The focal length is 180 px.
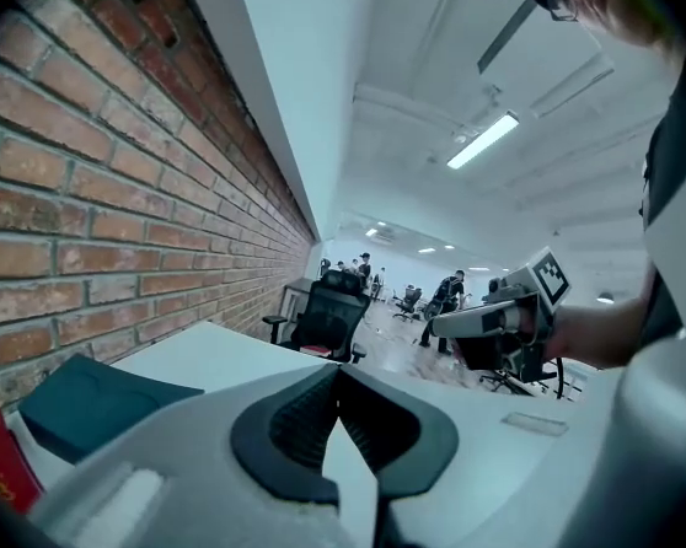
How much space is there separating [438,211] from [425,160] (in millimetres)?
997

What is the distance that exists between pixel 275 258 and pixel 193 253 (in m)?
0.838

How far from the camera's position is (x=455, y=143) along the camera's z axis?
1.886 meters

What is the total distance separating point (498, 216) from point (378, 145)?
2.797m

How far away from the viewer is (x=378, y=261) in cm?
458.2

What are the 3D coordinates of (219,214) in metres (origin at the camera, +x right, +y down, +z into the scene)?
(-0.391, -0.192, 0.506)

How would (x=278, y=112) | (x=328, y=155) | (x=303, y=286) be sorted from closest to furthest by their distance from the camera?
(x=278, y=112) → (x=328, y=155) → (x=303, y=286)

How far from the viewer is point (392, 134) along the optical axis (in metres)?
2.290

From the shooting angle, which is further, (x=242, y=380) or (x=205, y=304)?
(x=205, y=304)

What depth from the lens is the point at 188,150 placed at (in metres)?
0.298

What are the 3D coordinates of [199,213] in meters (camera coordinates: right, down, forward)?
(-0.389, -0.168, 0.414)

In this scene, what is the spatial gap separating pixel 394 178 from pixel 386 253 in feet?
6.184

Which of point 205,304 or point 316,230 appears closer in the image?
point 205,304

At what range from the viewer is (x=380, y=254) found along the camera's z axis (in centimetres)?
456.3

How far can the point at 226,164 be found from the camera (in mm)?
453

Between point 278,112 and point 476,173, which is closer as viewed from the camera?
point 278,112

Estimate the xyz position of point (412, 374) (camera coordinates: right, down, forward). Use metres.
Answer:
(0.926, 1.318, 2.212)

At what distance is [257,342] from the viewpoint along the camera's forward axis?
0.559 m

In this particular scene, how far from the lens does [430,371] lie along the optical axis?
236.4 centimetres

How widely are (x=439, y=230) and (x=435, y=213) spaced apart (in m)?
0.326

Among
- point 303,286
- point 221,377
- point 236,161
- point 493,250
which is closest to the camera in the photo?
point 221,377

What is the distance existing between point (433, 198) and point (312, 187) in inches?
113.32

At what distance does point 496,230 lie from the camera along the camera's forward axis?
3146 mm
